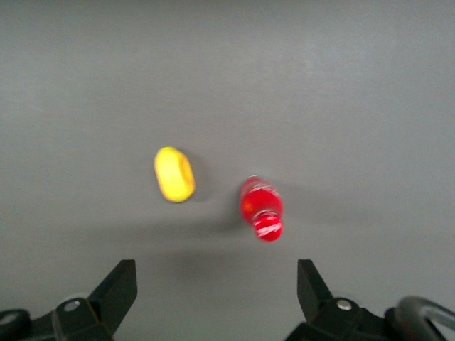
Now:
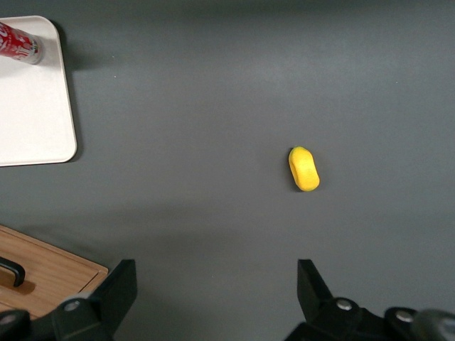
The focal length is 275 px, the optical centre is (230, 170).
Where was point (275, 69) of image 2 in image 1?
[136, 50]
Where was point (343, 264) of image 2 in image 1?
[233, 296]
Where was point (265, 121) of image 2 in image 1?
[126, 114]
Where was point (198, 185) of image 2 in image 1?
[47, 192]
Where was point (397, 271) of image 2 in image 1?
hidden
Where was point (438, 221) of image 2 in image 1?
[349, 243]
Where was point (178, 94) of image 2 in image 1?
[18, 80]
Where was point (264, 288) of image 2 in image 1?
[136, 324]
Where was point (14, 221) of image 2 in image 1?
out of view
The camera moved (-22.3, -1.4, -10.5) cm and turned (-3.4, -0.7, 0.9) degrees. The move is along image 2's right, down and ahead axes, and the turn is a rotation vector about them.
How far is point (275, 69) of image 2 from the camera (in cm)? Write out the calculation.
Same point in image 1: (136, 50)
Lens distortion: small
Corrected for the turn = (136, 50) rotated by (3.4, 0.7, -0.9) degrees = (135, 32)
Parallax in x = 135 - 275 = -140 px
Pixels from centre = 135 - 230 = -95 px
Depth = (focal length * move right - pixels from centre * move ahead) / parallax = (275 * (-22.3) - (-95) * (-10.5)) / (-140) = (-6132.5 - 997.5) / (-140) = -7130 / (-140) = 50.9 cm
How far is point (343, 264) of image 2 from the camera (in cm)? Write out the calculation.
Same point in image 1: (233, 296)
Lens distortion: small
Corrected for the turn = (233, 296) rotated by (3.4, 0.7, -0.9) degrees = (238, 277)
Parallax in x = 238 - 343 = -105 px
Pixels from centre = 238 - 230 = 8 px
Depth = (focal length * move right - pixels from centre * move ahead) / parallax = (275 * (-22.3) - 8 * (-10.5)) / (-105) = (-6132.5 - (-84)) / (-105) = -6048.5 / (-105) = 57.6 cm
